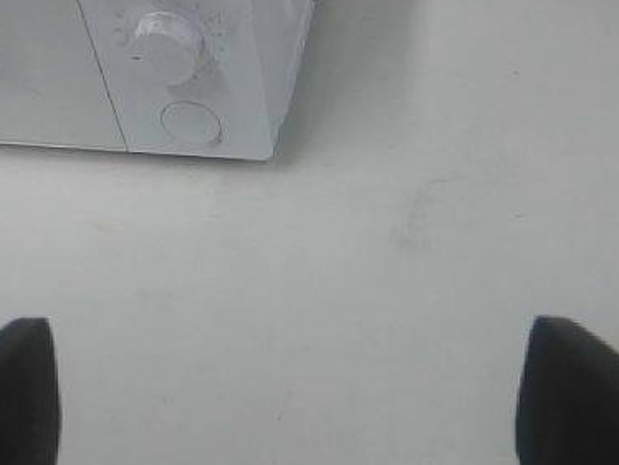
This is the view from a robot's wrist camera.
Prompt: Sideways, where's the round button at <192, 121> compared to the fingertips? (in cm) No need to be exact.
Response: 5 cm to the left

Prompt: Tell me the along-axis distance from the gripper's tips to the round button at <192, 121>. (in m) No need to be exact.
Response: 0.36 m

